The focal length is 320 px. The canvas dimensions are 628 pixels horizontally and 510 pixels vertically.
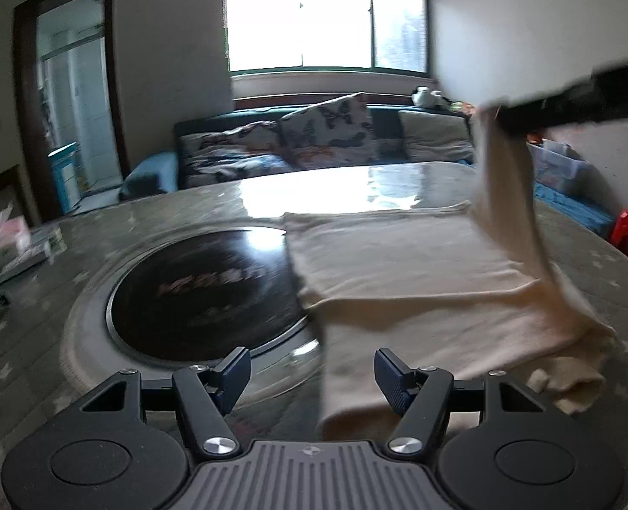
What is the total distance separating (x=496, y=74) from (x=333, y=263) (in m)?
2.849

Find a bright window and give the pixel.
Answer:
[324, 22]

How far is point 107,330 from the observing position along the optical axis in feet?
0.865

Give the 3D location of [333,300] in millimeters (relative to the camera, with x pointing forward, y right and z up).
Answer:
(274, 17, -39)

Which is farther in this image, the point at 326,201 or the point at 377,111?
the point at 377,111

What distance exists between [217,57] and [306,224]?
200.8 cm

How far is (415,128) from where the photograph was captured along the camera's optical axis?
2.214 m

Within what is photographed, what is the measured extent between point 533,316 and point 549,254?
182 mm

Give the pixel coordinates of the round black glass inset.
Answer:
[208,293]

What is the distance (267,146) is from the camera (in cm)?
195.3

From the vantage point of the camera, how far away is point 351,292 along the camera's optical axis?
29.2cm

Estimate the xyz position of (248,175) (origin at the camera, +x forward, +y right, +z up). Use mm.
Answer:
(1738, -367, 448)

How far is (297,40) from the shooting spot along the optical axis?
2.518 meters

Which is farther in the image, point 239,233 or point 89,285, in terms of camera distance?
point 239,233

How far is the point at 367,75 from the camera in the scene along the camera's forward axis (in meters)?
2.727

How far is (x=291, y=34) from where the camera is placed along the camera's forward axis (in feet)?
8.123

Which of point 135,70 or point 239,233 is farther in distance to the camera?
point 135,70

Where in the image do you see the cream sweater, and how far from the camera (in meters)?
(406, 276), 0.313 meters

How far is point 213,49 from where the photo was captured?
176.6cm

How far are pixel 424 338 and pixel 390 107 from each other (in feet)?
7.689
